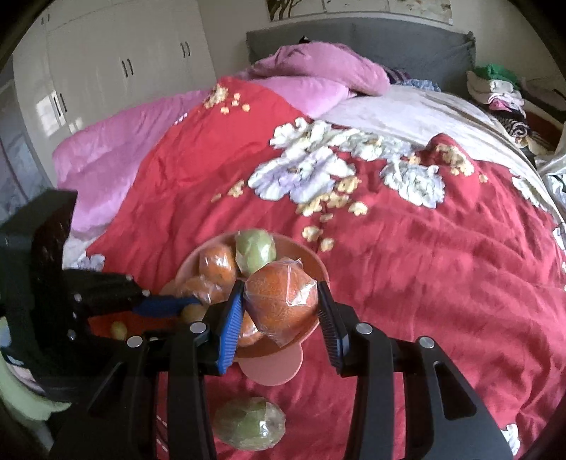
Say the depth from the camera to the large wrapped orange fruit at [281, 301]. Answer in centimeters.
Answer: 9.3
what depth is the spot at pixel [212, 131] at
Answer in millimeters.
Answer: 366
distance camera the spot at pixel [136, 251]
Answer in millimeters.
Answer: 261
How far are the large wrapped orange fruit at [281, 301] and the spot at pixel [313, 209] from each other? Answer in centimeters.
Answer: 17.4
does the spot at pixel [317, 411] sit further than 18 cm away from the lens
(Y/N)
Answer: N
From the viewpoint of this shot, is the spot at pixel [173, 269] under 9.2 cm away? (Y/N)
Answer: N
